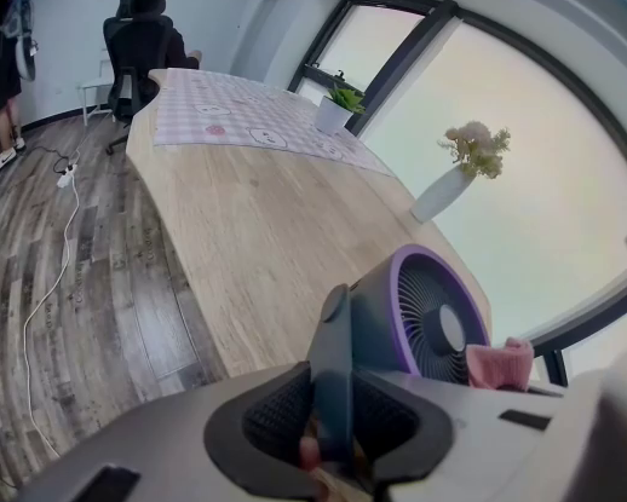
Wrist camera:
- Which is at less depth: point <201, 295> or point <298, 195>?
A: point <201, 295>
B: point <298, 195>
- A
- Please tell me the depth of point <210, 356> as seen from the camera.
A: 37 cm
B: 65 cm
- B
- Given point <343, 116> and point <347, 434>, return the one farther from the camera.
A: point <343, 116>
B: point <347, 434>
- A
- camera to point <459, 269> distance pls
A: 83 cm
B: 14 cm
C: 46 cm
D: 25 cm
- C
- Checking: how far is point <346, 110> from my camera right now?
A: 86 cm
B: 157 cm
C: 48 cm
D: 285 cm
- C
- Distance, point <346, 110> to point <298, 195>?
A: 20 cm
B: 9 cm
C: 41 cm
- C
